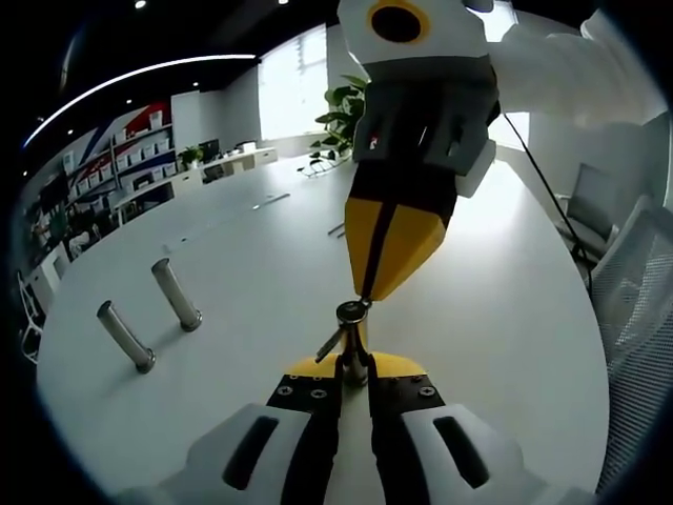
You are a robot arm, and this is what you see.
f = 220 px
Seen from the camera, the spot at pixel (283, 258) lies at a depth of 252 millimetres.
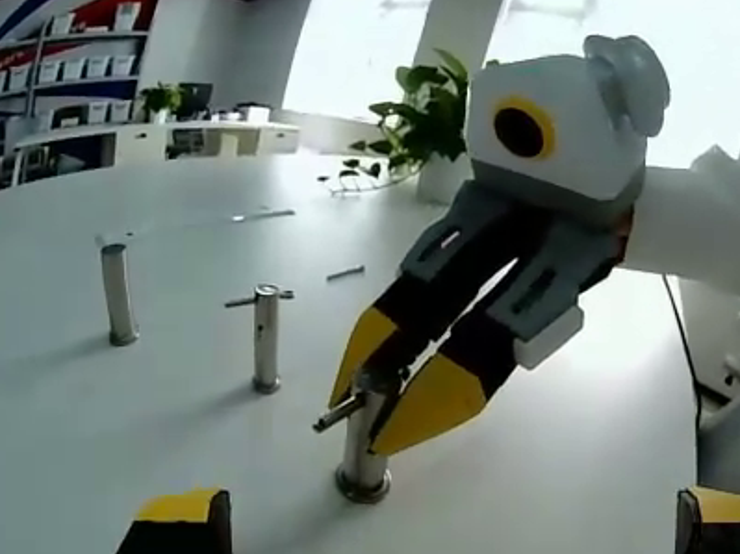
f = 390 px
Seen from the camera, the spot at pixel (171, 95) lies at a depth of 2789 millimetres.
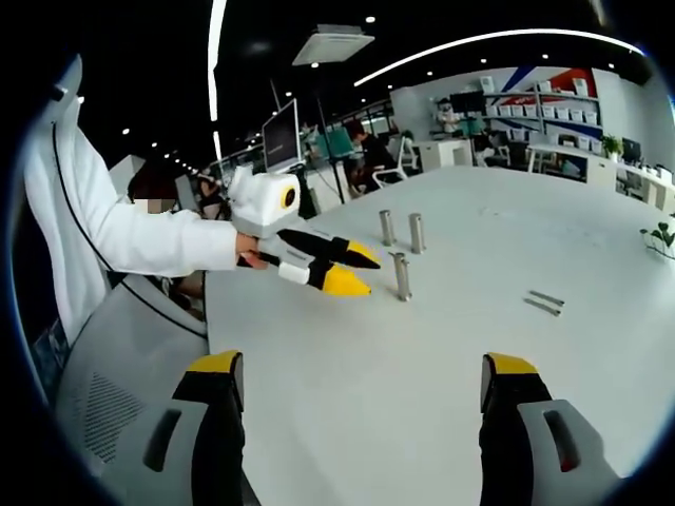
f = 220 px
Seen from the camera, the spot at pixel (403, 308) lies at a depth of 262 millimetres.
